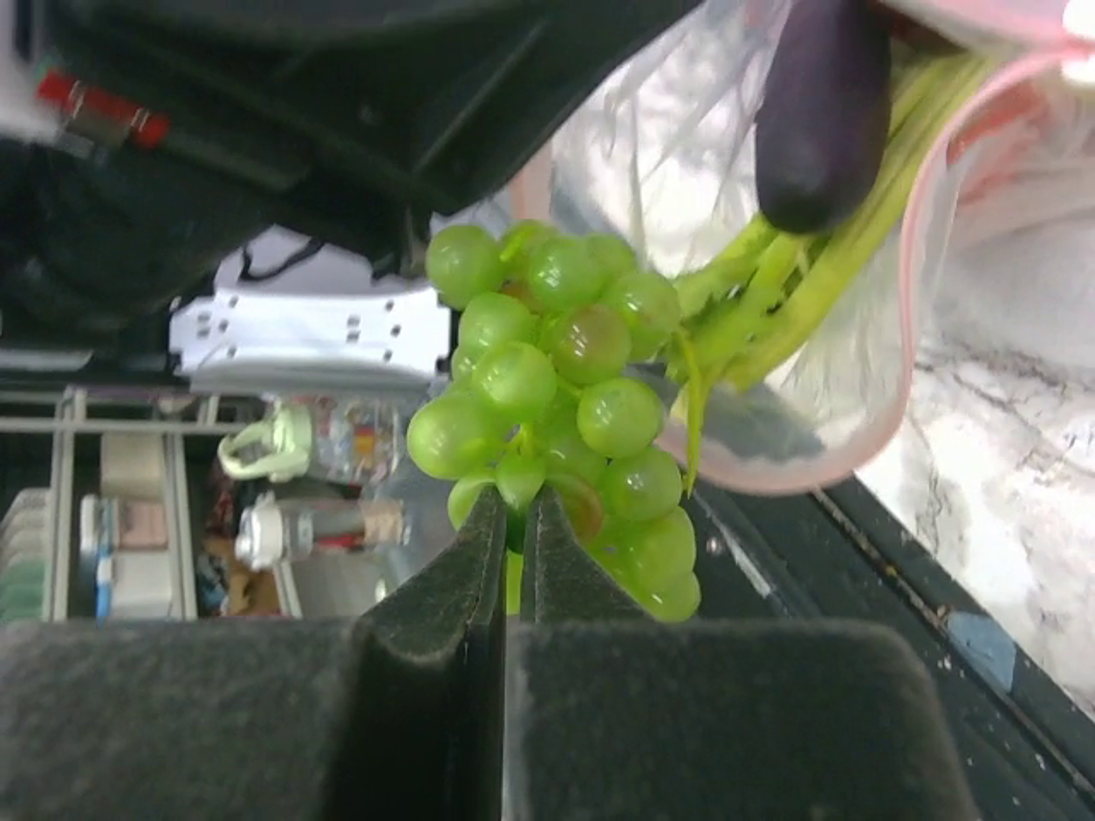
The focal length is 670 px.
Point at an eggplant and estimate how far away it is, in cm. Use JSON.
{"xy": [823, 118], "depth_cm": 23.4}
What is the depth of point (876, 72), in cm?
24.1
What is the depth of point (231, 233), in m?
0.179
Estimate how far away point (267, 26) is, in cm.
12.2
